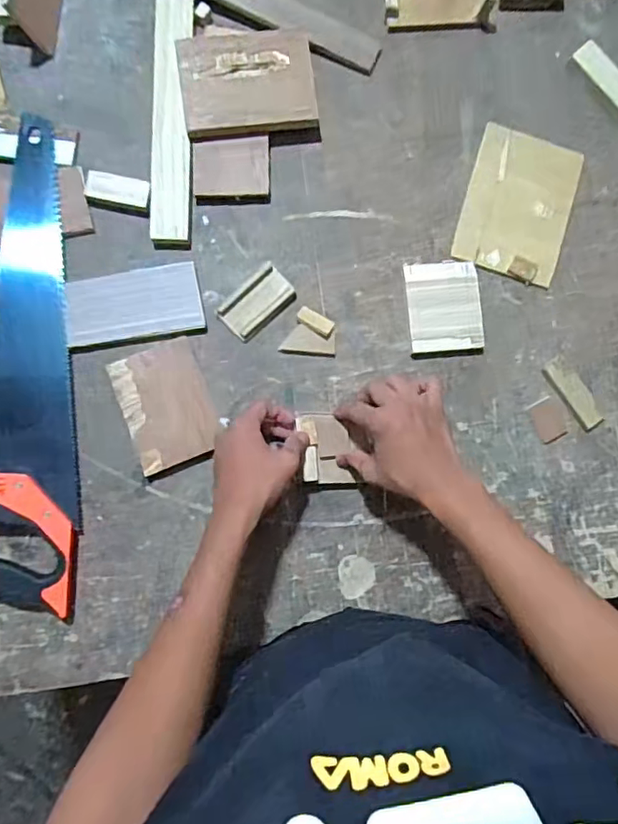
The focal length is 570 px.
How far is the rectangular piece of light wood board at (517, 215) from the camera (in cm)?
67.2
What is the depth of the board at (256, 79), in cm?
62.0
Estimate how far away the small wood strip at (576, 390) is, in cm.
66.7
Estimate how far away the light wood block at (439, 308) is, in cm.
65.0
